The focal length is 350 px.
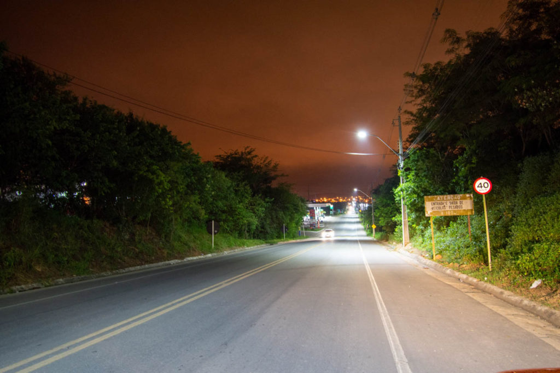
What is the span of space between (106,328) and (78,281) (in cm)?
840

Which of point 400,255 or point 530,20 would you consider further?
point 400,255

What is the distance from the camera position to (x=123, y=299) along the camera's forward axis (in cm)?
859

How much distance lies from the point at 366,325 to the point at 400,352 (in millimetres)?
1342

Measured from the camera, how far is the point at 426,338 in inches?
215

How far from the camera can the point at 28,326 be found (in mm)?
6332

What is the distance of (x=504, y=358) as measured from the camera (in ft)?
15.1

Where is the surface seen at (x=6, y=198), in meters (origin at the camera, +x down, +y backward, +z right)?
(0.49, -14.55, -11.32)

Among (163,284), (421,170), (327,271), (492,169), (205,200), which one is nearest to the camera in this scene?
(163,284)

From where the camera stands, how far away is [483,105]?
575 inches

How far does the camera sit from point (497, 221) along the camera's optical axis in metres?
14.2

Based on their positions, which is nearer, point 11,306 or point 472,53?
point 11,306

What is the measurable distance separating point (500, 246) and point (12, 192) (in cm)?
1903

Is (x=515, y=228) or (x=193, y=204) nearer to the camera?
(x=515, y=228)

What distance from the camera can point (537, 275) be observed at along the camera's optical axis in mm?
8656

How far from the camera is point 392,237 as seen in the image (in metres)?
39.4

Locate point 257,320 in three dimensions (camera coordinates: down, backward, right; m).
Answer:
(2.47, -6.47, -0.42)

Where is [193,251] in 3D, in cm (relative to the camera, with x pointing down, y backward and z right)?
(459, -2494, -611)

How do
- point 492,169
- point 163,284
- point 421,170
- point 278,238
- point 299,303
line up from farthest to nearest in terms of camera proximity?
point 278,238 → point 421,170 → point 492,169 → point 163,284 → point 299,303

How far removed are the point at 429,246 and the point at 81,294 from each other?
58.1 ft

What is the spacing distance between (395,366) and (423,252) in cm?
1720

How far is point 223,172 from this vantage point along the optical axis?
113 feet

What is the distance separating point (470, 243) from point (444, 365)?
11.7 m
